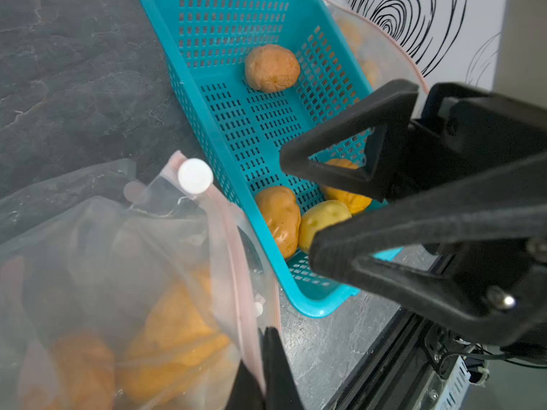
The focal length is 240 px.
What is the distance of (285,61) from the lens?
14.18 inches

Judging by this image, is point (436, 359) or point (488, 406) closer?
point (436, 359)

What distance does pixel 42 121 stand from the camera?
24.0cm

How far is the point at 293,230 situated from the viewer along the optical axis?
0.925 ft

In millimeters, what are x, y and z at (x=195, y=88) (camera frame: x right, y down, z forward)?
(-71, -97, 215)

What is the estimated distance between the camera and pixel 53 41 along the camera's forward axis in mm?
269

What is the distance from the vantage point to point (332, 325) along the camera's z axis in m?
0.329

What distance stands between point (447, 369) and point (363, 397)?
0.583 feet

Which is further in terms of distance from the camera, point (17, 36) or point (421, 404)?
point (421, 404)

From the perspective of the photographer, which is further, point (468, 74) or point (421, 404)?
point (468, 74)

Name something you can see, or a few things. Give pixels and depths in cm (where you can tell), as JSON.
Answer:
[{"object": "white slider", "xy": [194, 176], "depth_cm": 11.6}, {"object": "bag", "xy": [106, 254]}]

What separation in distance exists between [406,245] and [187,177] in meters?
0.095

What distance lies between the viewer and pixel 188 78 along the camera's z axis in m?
0.215

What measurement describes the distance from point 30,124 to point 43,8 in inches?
5.77

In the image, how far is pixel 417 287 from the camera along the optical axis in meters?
0.089

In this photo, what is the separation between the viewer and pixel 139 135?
0.927 feet

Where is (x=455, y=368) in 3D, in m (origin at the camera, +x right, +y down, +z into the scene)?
(0.305, 0.258, 0.413)
